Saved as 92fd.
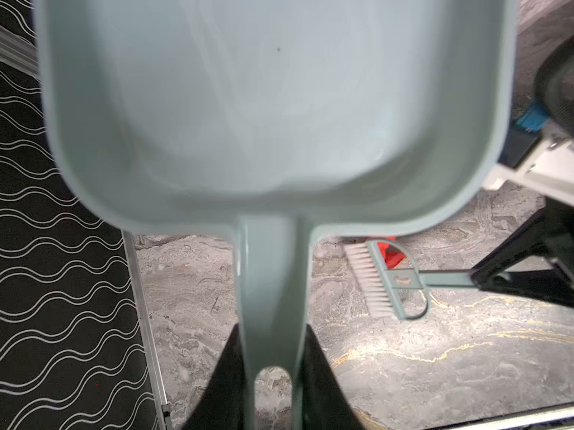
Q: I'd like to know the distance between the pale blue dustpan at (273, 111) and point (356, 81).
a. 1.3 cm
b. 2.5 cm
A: b. 2.5 cm
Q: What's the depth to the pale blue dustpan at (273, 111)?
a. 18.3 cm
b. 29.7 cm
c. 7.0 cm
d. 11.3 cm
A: c. 7.0 cm
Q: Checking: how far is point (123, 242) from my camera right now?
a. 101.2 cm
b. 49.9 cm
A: b. 49.9 cm
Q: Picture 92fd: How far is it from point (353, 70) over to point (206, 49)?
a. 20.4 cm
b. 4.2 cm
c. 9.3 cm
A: b. 4.2 cm
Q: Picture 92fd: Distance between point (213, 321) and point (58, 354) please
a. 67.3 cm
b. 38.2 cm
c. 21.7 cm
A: c. 21.7 cm
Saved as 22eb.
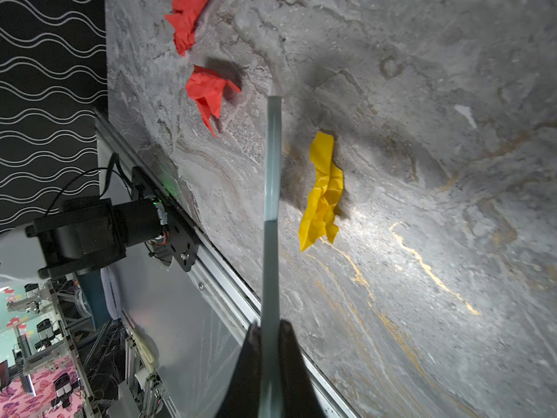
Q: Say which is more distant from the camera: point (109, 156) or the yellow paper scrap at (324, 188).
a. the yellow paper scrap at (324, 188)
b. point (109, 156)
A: b. point (109, 156)
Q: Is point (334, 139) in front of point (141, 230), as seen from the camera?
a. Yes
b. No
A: a. Yes
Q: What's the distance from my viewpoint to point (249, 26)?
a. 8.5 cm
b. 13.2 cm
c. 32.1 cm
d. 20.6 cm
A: d. 20.6 cm
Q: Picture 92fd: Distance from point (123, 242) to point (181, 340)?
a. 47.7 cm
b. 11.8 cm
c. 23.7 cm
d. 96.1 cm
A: c. 23.7 cm
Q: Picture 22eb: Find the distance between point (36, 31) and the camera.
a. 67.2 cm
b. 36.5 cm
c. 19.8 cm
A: b. 36.5 cm
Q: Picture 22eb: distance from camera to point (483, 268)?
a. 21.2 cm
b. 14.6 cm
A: b. 14.6 cm
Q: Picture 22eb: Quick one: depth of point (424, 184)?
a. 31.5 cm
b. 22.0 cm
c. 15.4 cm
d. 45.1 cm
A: c. 15.4 cm
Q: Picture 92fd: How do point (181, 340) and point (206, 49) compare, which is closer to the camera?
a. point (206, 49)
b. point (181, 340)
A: a. point (206, 49)
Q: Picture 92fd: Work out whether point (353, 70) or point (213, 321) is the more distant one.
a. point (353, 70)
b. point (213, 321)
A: b. point (213, 321)
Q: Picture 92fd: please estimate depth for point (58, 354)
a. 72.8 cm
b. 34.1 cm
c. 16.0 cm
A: b. 34.1 cm
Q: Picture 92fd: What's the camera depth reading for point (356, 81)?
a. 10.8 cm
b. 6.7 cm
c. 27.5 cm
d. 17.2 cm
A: b. 6.7 cm
